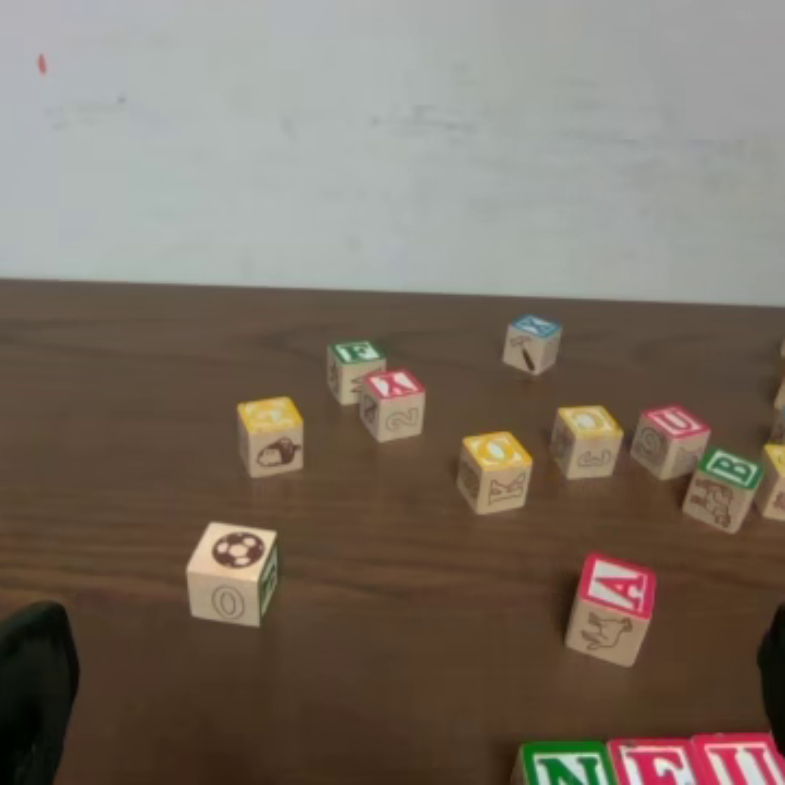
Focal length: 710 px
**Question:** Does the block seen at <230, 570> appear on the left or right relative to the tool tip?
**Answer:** left

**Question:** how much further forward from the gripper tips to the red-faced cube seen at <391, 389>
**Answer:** approximately 30.9 centimetres

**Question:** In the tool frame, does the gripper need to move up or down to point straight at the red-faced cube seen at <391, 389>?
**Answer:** down

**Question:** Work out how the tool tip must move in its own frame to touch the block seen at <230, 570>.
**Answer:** 7.4 centimetres left / 11.8 centimetres down / 15.5 centimetres forward

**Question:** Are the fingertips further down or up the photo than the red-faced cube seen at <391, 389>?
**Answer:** down

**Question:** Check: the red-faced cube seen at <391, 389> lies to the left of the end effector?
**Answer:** yes

